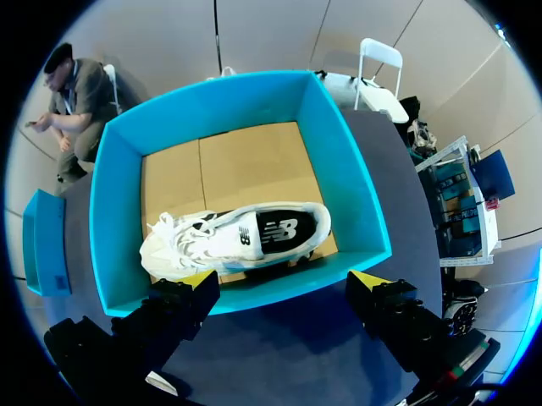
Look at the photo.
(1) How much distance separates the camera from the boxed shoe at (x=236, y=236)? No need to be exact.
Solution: I'd estimate 19 cm.
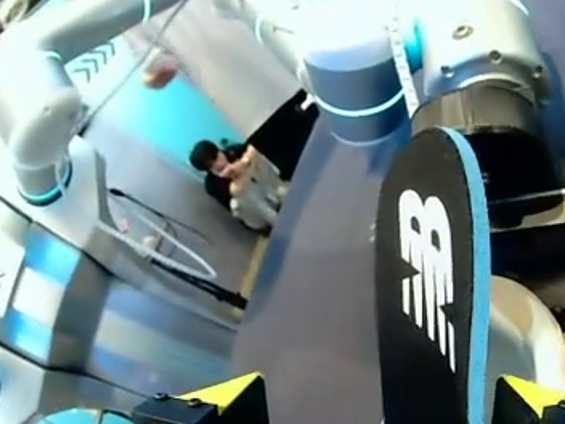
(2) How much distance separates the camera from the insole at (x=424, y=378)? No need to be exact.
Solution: I'd estimate 10 cm.
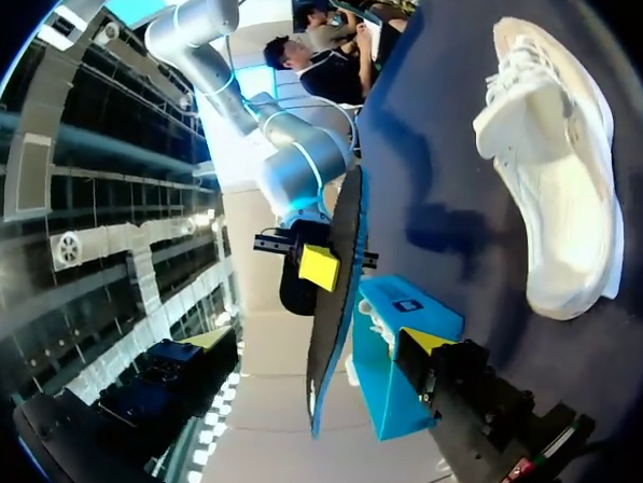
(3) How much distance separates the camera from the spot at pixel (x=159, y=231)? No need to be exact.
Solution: I'd estimate 430 cm.
